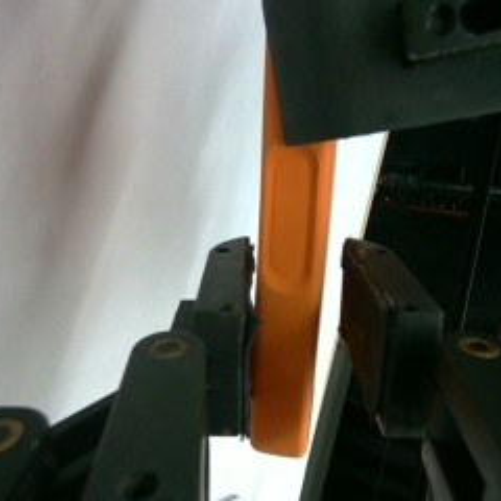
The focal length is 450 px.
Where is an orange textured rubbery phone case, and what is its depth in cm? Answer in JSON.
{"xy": [295, 165], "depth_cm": 8.2}
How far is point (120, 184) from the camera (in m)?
0.160
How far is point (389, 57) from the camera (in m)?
0.067
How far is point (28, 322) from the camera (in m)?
0.136
